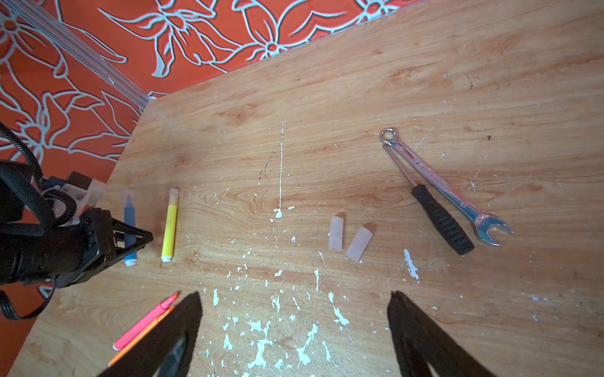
Q1. Teleop check — nudging the hand 17 centimetres forward, would it still be short of the screwdriver at 441,221? (Y/N)
A1. N

Q2. Please say distance from gripper finger tip until the wrench at 438,182. Give it in centimetres. A rough figure will do. Say it as you would aloud.
A2. twenty-two centimetres

Q3. What's the sideways correction so the jaws line up with the screwdriver at 441,221 in centimetres? A rough figure will do. Say it as you would aloud.
A3. right: fifteen centimetres

